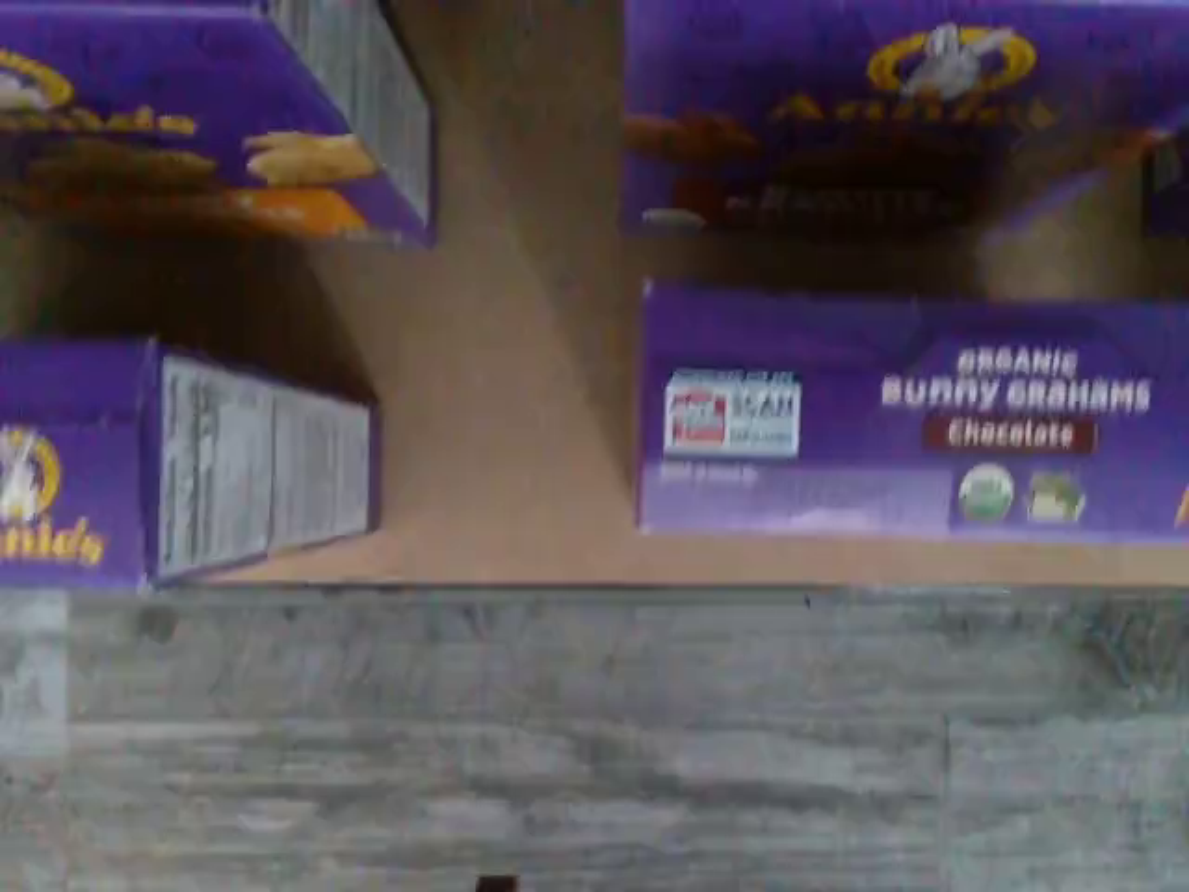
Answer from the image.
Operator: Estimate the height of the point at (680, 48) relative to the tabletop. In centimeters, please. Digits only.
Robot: 17.3
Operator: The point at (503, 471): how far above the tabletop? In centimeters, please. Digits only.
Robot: 0.0
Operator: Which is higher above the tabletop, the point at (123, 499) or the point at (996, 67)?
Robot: point at (123, 499)
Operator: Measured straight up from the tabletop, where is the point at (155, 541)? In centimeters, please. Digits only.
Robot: 19.9
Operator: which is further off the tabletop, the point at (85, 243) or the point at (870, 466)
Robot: point at (870, 466)
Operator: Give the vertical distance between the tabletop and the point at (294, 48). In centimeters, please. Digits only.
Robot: 17.9
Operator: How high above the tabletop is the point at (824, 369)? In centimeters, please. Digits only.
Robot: 20.4
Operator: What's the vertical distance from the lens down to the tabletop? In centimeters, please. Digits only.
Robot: 41.0
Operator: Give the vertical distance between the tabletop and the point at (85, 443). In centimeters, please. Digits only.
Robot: 20.2
